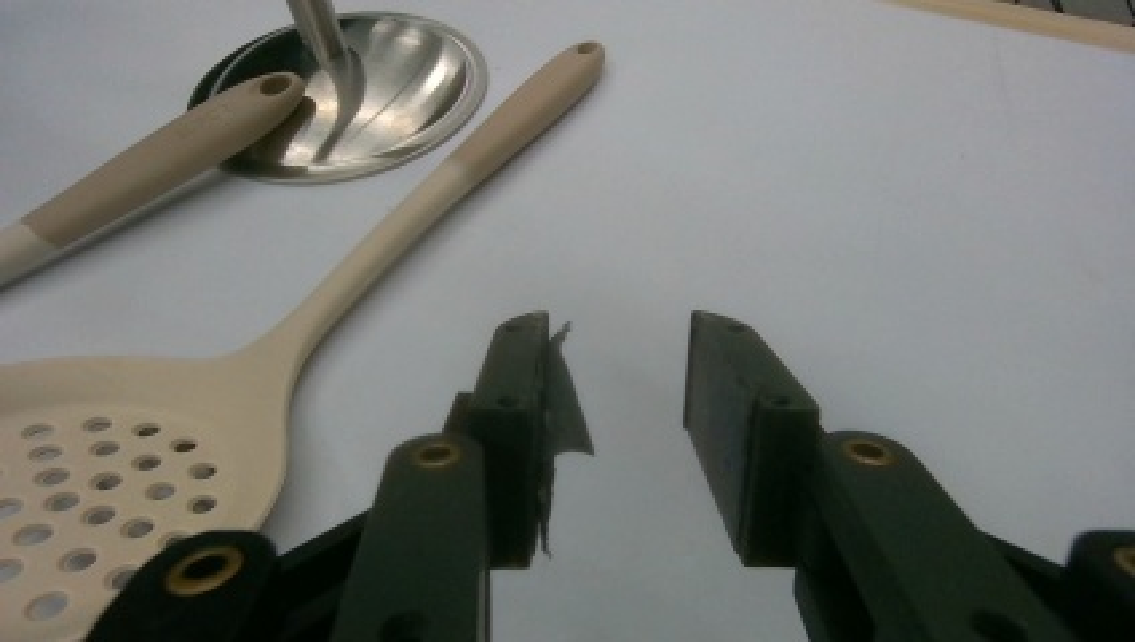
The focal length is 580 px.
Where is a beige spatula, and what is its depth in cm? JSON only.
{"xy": [231, 121], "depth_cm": 24.5}
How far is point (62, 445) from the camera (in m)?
0.158
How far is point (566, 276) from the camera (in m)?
0.225
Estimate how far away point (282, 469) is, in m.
0.165
